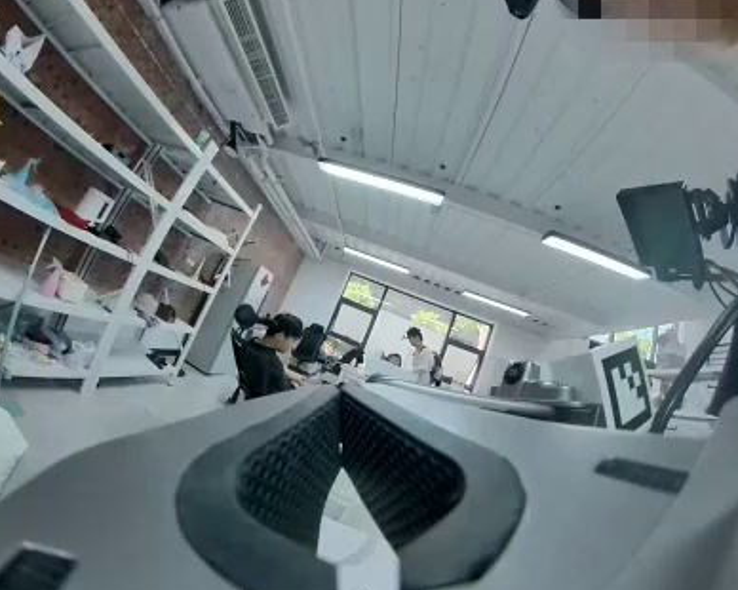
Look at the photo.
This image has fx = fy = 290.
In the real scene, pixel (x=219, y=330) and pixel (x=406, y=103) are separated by 10.4 feet, point to point.
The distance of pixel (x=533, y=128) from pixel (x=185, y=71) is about 9.0 feet.
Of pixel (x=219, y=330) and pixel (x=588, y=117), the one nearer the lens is pixel (x=588, y=117).
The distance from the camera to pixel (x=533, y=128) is 5.8 feet.
